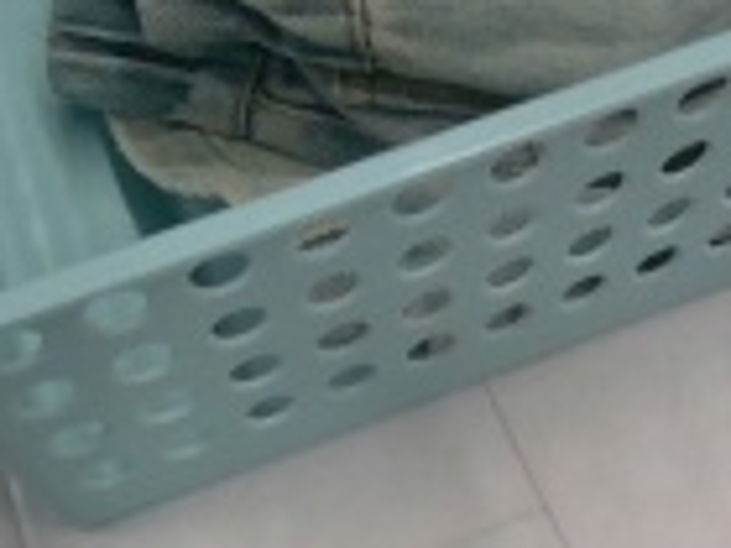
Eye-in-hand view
Work out how far the point at (686, 159) is from the camera's viewpoint. Report lengths in metres.
=> ~0.183 m
How far are the point at (686, 159) and the point at (289, 221) from each other, in metres?
=> ~0.074 m
Guess how far the point at (456, 185) is from the lens. Report lengths in metres.
=> ~0.161 m
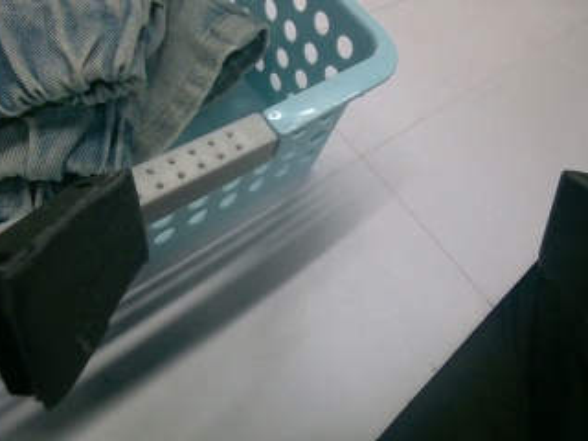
Work out how far the point at (94, 111) is from the camera's viewpoint. Report lengths in metres.
=> ~0.160 m
How far are the point at (537, 397) and the point at (500, 111) from each other, in metres?
=> ~0.184 m
Guess how far the point at (239, 179) is from the lens. Report lengths in metres.
=> ~0.155 m
